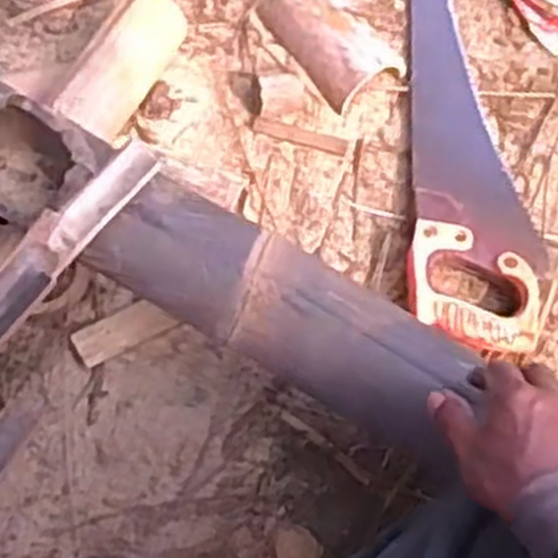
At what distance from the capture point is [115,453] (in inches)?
31.51

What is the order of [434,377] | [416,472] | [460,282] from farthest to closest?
[460,282] > [416,472] > [434,377]

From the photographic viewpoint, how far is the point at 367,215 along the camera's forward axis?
0.90m

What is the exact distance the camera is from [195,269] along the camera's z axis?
0.72 metres

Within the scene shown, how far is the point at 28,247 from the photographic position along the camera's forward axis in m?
0.71

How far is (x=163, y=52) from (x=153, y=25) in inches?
1.06

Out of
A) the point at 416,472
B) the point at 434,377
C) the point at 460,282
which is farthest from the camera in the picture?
the point at 460,282

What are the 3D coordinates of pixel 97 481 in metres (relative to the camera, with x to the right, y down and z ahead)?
(-0.155, 0.172, 0.795)

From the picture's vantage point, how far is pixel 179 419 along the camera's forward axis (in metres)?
0.82

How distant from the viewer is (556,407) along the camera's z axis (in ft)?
2.00

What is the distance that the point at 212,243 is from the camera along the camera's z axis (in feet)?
2.37

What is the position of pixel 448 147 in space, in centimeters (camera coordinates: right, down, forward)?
(16.2, -12.6, 91.2)

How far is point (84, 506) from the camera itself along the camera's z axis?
0.79 meters

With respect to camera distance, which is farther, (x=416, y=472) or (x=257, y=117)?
(x=257, y=117)

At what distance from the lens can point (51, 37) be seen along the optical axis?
3.217 ft

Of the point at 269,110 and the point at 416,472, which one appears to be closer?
the point at 416,472

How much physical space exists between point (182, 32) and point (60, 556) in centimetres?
51.6

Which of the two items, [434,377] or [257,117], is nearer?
[434,377]

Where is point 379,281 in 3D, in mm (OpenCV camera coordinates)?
(92, 3, 868)

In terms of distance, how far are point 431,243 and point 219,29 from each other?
32.4cm

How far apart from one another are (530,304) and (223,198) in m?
0.29

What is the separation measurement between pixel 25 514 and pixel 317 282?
318 millimetres

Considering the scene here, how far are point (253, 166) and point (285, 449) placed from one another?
27.8cm
